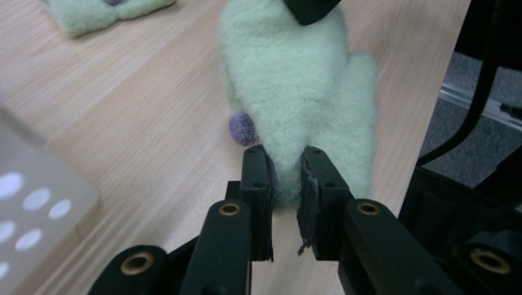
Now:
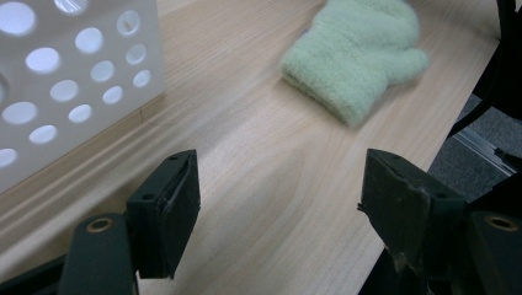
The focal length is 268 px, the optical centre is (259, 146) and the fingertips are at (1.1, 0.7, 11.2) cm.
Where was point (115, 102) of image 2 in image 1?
[34, 244]
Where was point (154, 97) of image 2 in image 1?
[89, 210]
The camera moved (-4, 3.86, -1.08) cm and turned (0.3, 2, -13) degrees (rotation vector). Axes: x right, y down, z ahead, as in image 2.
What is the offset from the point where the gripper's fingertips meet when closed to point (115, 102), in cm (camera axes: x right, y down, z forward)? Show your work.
Match in image 1: (34, 244)
Lens distortion: small
Corrected for the turn = (34, 244) rotated by (-0.3, -2, 13) degrees = (0, 193)
Disparity in x = 0 - 115 = -115 px
Pixels from centre = 0 - 259 = -259 px
Depth = (focal length × move right - pixels from centre × move ahead) / disparity = (268 × (-4) - (-259) × (-1.08)) / (-115) = (-1072 - 279.72) / (-115) = -1351.72 / (-115) = 11.8 cm
Right of the camera = (x - centre x) × depth / focal length = (115 - 259) × 11.8 / 268 = -6.3 cm
Down from the camera = (y - centre y) × depth / focal length = (102 - 146) × 11.8 / 268 = -1.9 cm
Offset = (right, down, depth) - fingertips = (-6.3, -1.9, 11.8) - (1.1, 0.7, 11.2) = (-7.4, -2.6, 0.6) cm
If I closed now, would that point be between the fingertips? no
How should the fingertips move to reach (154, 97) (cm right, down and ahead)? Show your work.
Match in image 1: (89, 210)
Lens distortion: small
Corrected for the turn = (89, 210) rotated by (-0.3, -2, 13) degrees = (65, 171)
Disparity in x = 65 - 154 = -89 px
Pixels from centre = 65 - 259 = -194 px
Depth = (focal length × move right - pixels from centre × move ahead) / disparity = (268 × (-4) - (-194) × (-1.08)) / (-89) = (-1072 - 209.52) / (-89) = -1281.52 / (-89) = 14.4 cm
Right of the camera = (x - centre x) × depth / focal length = (154 - 259) × 14.4 / 268 = -5.6 cm
Down from the camera = (y - centre y) × depth / focal length = (97 - 146) × 14.4 / 268 = -2.6 cm
Offset = (right, down, depth) - fingertips = (-5.6, -2.6, 14.4) - (1.1, 0.7, 11.2) = (-6.7, -3.3, 3.2) cm
If I closed now, would that point be between the fingertips? no
